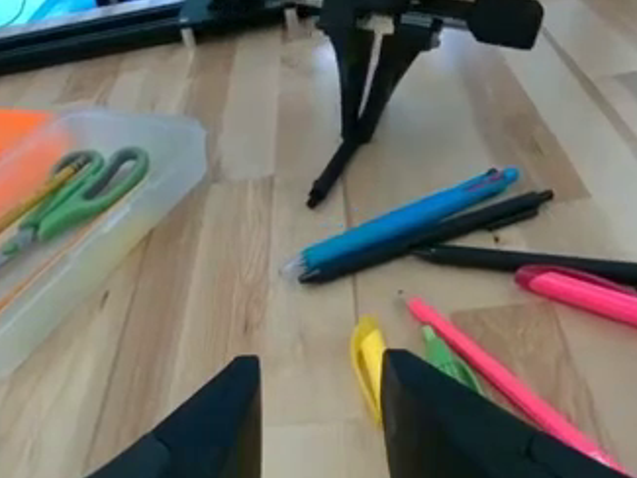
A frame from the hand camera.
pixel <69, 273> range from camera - 12.7 inches
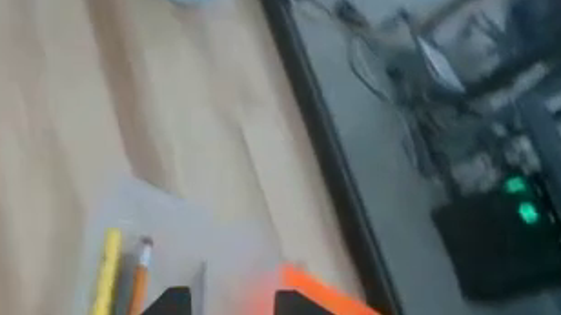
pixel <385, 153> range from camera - 110.1 inches
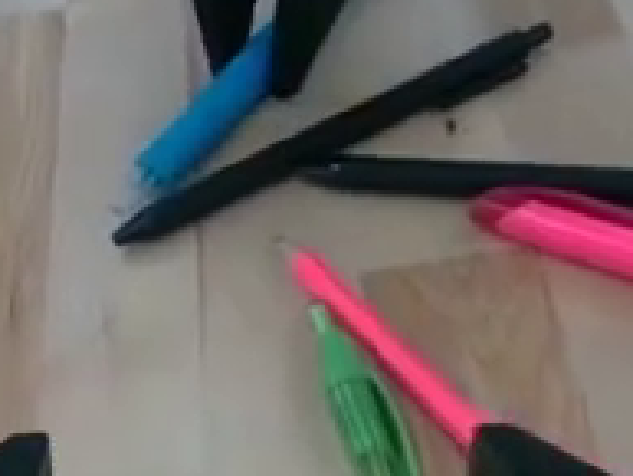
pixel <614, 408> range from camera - 10.0 inches
